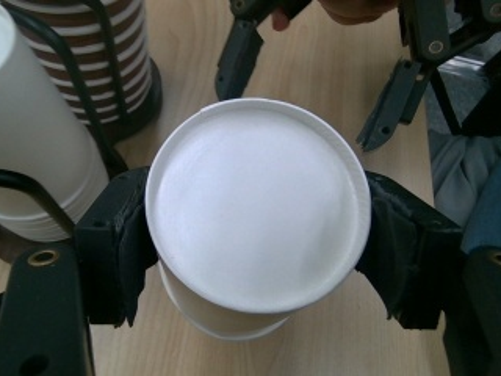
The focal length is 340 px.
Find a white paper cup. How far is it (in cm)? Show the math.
Location: (259, 201)
Endpoints: (190, 118), (313, 301)
Size in the image = sqrt((313 - 190)^2 + (301 - 118)^2) = 220 px
True size: about 5.3 cm
Distance = focal length * true size / size in the image = 340 * 5.3 / 220 = 8.2 cm
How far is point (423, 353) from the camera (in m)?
0.23
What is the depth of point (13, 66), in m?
0.13
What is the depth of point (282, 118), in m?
0.09
